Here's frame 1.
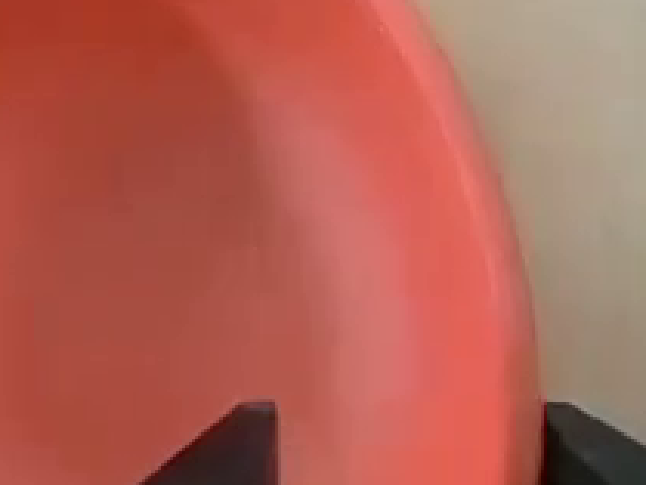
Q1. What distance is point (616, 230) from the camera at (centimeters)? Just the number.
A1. 15.9

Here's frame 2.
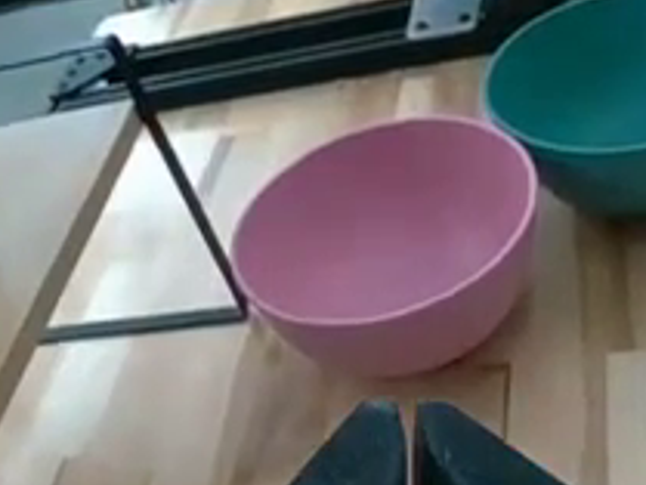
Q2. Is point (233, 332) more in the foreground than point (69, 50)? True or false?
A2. True.

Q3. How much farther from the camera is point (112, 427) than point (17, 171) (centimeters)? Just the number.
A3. 7.2

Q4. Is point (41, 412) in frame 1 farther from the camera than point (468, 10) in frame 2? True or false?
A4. False.

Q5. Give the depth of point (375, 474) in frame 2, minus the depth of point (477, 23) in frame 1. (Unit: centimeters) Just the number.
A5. -7.8

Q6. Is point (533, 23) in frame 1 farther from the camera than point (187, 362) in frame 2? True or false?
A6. False.

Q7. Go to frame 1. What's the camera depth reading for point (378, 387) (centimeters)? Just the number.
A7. 14.8

